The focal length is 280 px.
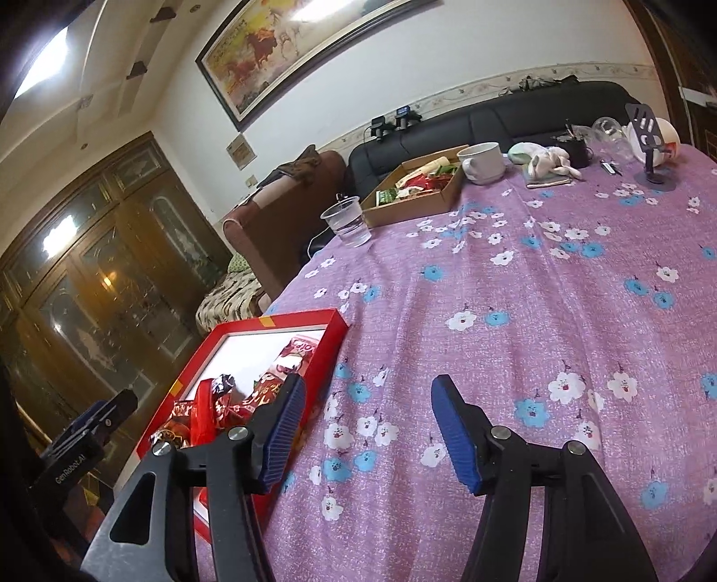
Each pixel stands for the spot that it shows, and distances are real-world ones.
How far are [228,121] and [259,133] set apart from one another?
413 millimetres

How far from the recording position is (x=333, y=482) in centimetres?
16.9

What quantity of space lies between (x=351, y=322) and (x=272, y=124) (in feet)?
7.279

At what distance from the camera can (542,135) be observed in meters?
0.922

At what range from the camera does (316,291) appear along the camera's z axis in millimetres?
410

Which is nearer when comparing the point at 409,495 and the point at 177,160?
the point at 409,495

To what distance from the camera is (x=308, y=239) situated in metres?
1.517

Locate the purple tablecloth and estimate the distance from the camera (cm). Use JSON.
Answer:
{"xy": [516, 287], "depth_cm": 23.0}

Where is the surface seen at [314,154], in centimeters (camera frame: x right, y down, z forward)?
(-31.0, -93.5, 145.9)

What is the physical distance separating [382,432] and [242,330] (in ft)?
1.003

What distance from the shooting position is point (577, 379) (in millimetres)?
139

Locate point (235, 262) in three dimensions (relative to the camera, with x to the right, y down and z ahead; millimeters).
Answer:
(-1302, -470, 2527)

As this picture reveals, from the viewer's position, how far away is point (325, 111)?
61.51 inches

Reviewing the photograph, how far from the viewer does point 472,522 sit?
11.1cm

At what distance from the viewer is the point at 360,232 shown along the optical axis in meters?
0.475

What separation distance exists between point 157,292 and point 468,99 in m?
3.258

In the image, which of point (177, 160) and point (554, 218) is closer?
point (554, 218)

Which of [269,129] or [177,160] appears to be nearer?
[269,129]
